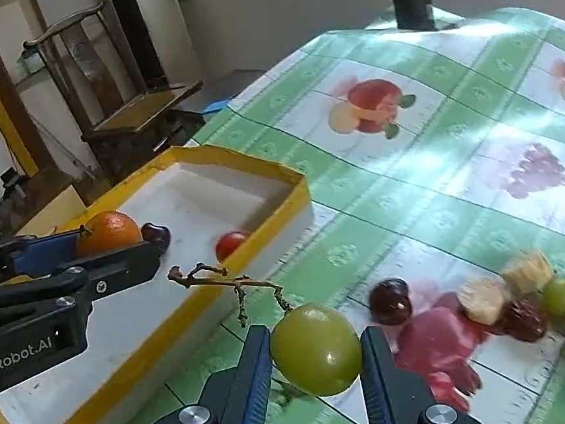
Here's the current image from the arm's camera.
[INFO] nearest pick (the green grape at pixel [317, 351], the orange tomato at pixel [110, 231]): the green grape
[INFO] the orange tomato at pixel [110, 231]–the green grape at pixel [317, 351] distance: 12cm
